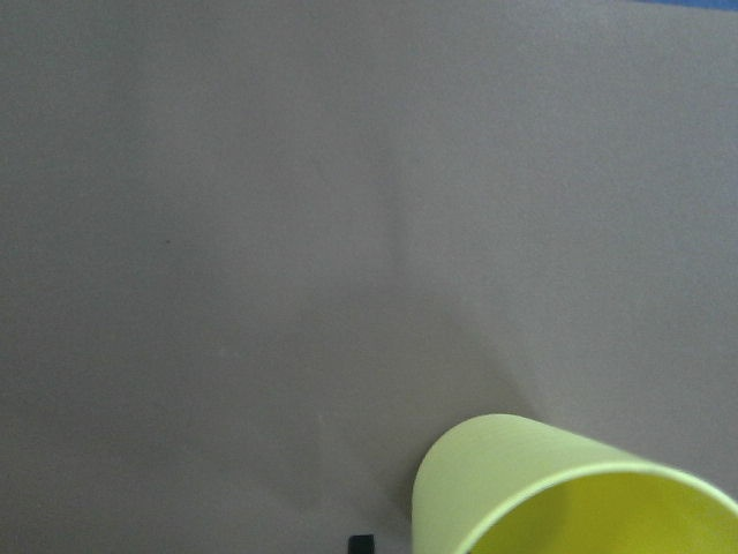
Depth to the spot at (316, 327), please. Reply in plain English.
In camera coordinates, the spot at (316, 327) has a depth of 18 cm.
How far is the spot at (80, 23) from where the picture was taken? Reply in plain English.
Along the camera's viewing axis, the spot at (80, 23) is 18 cm out.
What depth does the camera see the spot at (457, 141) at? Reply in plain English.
The distance from the camera to the spot at (457, 141) is 19 cm.
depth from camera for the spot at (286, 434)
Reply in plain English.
From the viewpoint of this photo, the spot at (286, 434) is 18 cm away.
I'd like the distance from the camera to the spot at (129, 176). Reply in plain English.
The range from the camera to the spot at (129, 176) is 18 cm.
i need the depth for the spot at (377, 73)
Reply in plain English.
The estimated depth of the spot at (377, 73) from the camera is 18 cm.
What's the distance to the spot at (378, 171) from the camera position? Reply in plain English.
The camera is separated from the spot at (378, 171) by 18 cm.
